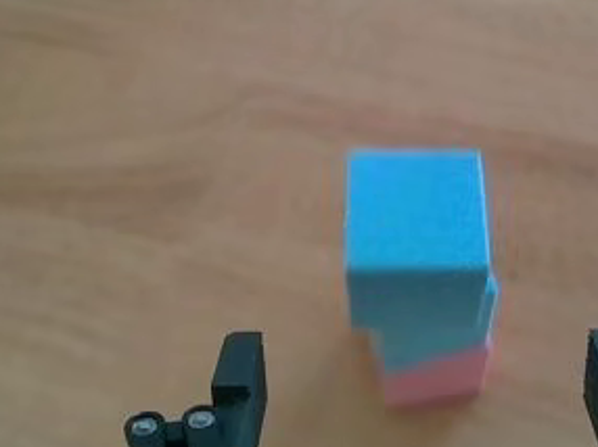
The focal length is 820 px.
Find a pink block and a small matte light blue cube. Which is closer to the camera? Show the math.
Pink block: at (452, 377), depth ≈ 22.8 cm
Small matte light blue cube: at (415, 230), depth ≈ 17.3 cm
Comparison: 17.3 < 22.8
Answer: small matte light blue cube
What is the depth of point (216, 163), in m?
0.296
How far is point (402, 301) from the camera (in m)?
0.179
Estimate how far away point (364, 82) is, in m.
0.318
